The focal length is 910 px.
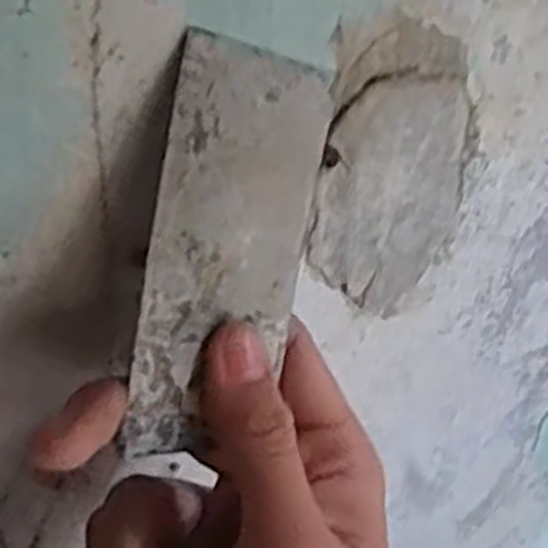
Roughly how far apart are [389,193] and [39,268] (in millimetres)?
110

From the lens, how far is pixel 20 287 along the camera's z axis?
23.5 cm

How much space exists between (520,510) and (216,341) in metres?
0.339

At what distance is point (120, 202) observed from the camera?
0.768 feet

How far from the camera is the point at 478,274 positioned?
342 millimetres

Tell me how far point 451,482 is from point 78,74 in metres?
0.301

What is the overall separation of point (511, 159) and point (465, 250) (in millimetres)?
37

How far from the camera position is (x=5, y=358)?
24.5cm

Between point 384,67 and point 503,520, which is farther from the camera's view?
point 503,520

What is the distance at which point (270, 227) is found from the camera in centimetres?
24.3

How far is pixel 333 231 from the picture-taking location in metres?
0.282

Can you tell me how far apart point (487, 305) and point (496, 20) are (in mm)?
127

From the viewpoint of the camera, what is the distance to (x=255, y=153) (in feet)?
0.771

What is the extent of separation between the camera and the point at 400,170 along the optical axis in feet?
0.918

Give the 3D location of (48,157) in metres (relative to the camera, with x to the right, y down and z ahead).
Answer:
(-0.052, -0.027, 0.216)

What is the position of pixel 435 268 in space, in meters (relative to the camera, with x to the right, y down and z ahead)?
(0.058, -0.002, 0.324)

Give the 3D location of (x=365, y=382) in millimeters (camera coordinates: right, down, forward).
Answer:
(35, 41, 341)

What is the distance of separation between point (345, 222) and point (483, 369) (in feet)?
0.452

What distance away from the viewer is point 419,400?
370mm
